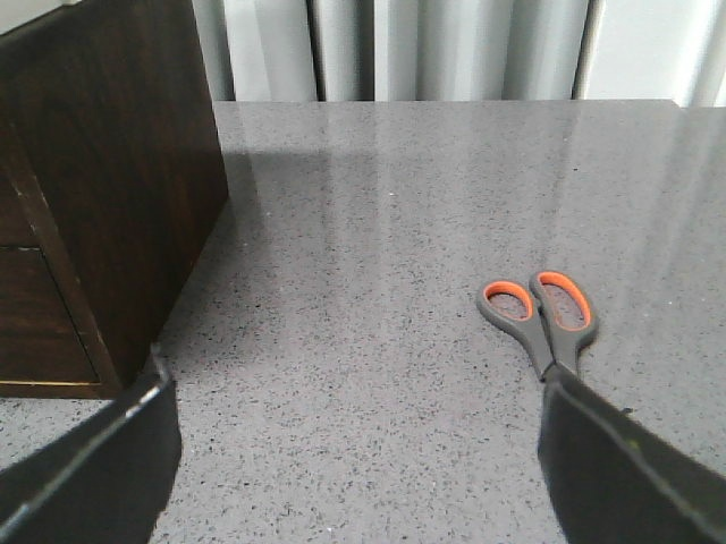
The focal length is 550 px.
Operator: Which way is the scissors at (550,342) from the gripper, left or right?
Robot: right
Operator: Say whether the drawer at (41,350) is less than 150 mm from the pincer tips.
Robot: No
Operator: How far must the jaws travel forward to reach the level of the scissors at (550,342)? [millimetres] No need to be exact. Number only.
Robot: 221
